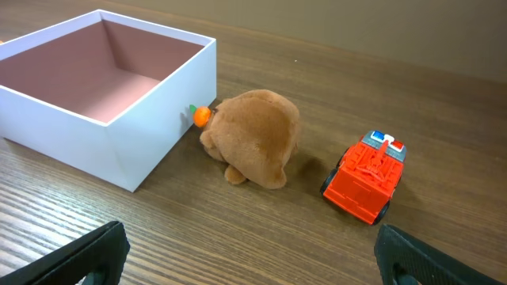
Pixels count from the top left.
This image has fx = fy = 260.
Is the red truck closer to the image's right edge than to its left edge?

yes

If the red truck were mistakenly moved to exactly where the orange carrot is, would it shift to the right or left?

left

Ranking the objects by how close they appear to the image's bottom edge, closest first, does the red truck rank above the orange carrot?

yes

To keep clear of the orange carrot, which way should the gripper head, left or right, from the camera's view?

right

